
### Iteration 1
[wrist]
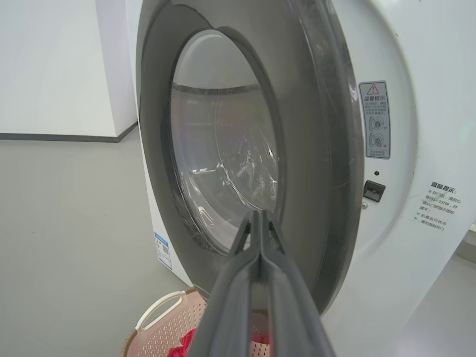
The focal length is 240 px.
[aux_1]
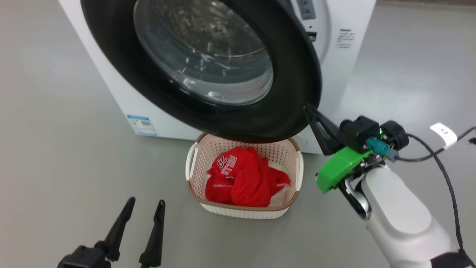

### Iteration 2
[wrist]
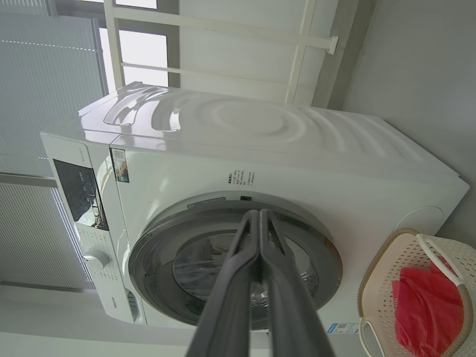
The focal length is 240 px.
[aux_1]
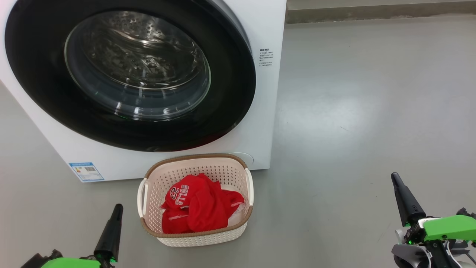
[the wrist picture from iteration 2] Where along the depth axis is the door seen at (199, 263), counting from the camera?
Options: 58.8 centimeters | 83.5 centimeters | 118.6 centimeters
58.8 centimeters
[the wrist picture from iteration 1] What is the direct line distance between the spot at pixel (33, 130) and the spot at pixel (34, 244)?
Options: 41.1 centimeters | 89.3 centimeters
89.3 centimeters
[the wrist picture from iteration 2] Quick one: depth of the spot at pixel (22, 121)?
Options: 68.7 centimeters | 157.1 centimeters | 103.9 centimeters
157.1 centimeters
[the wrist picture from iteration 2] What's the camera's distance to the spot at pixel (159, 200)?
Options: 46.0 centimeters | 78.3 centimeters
46.0 centimeters
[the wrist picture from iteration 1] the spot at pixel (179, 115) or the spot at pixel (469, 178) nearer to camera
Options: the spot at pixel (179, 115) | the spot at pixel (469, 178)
the spot at pixel (469, 178)
